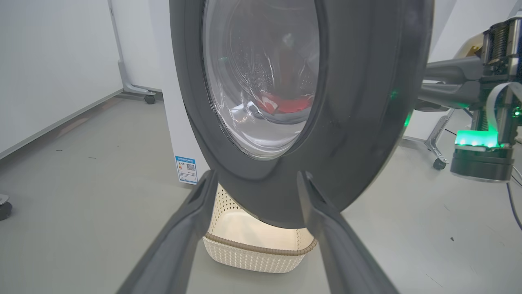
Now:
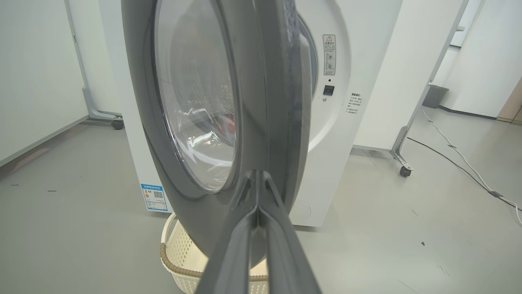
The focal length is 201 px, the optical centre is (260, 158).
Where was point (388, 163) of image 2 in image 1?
[422, 154]
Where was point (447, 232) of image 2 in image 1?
[479, 231]
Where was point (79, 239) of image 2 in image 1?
[118, 203]
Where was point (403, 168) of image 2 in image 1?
[437, 160]
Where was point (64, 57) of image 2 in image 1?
[102, 30]
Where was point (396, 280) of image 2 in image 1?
[421, 272]
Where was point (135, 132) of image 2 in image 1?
[172, 105]
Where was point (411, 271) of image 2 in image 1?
[437, 265]
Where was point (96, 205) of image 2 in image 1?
[132, 173]
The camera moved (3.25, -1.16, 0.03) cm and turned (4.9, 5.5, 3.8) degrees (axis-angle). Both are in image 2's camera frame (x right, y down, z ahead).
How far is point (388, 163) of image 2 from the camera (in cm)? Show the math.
Same point in image 1: (422, 154)
Lens distortion: small
Without the rotation = (422, 154) rotated by (-4.9, -5.5, -3.8) degrees = (392, 161)
Parallax in x = 392 - 388 = 4 px, too small to triangulate
Depth by eye ≈ 121.4 cm
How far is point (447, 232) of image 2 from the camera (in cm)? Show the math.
Same point in image 1: (479, 231)
Lens distortion: too large to triangulate
Depth by eye ≈ 75.8 cm
